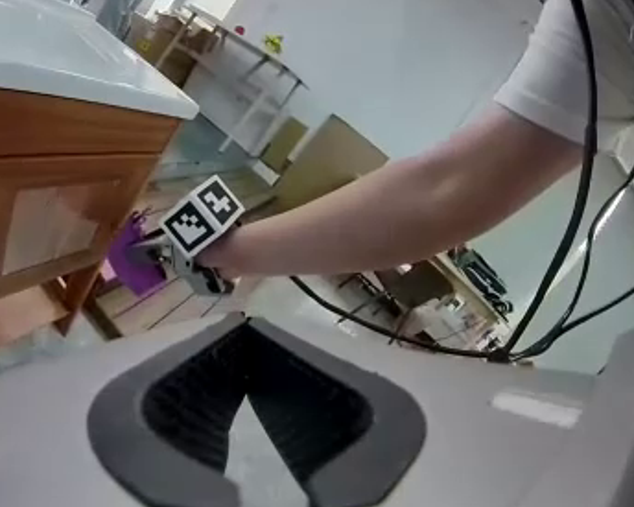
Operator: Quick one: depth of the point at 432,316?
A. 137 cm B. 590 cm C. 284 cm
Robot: C. 284 cm
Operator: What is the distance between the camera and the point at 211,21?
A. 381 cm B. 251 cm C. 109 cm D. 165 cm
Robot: D. 165 cm
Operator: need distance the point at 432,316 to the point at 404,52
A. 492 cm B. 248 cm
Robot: B. 248 cm
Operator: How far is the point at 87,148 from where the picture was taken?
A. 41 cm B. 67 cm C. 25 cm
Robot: C. 25 cm
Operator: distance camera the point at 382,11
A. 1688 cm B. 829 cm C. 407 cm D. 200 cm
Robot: D. 200 cm
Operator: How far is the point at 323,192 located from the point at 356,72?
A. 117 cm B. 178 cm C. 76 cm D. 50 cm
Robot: A. 117 cm
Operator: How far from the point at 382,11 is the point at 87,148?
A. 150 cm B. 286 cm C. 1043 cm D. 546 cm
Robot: B. 286 cm
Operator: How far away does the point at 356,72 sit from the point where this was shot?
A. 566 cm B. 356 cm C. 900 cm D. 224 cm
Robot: D. 224 cm
